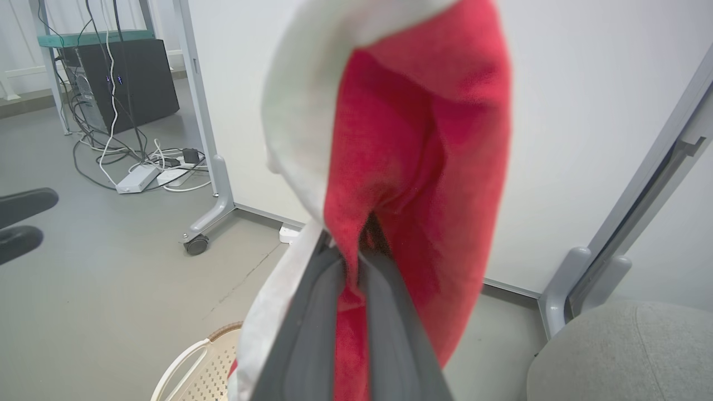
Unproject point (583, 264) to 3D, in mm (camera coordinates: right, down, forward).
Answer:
(487, 139, 559)

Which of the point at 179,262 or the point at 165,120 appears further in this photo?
the point at 165,120

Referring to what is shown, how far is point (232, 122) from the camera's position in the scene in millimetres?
717

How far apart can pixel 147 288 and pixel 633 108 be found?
3.530 ft

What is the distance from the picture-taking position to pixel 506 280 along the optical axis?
65.5 cm

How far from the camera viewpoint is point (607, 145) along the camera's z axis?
1.463 feet

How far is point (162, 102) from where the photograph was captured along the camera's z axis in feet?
5.62

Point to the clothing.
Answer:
(412, 166)

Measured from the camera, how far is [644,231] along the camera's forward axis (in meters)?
0.49

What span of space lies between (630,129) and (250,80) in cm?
74.6

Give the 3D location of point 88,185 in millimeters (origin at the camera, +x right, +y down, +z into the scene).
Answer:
(-1058, -53, 1045)

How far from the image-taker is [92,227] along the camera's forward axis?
851mm

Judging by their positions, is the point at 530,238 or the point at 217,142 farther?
the point at 217,142

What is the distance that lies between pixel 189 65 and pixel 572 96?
0.82 m

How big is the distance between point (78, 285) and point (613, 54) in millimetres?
1222

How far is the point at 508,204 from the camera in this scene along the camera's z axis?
1.839 ft

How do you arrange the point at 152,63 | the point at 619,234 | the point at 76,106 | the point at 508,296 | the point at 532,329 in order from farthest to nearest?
the point at 152,63 → the point at 76,106 → the point at 508,296 → the point at 532,329 → the point at 619,234

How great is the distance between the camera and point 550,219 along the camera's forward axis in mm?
544
